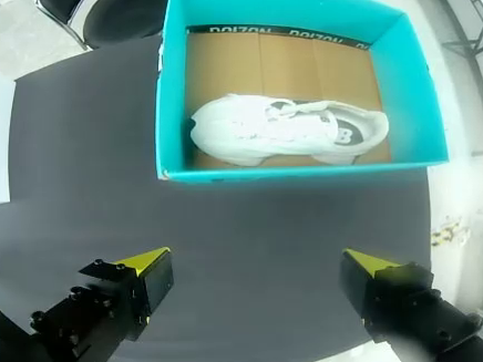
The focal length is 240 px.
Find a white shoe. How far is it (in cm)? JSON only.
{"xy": [289, 126], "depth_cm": 29.9}
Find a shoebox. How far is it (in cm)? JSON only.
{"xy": [295, 172], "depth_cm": 23.2}
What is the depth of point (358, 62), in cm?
43.0
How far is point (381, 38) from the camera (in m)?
0.385
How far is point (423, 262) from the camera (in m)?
0.435
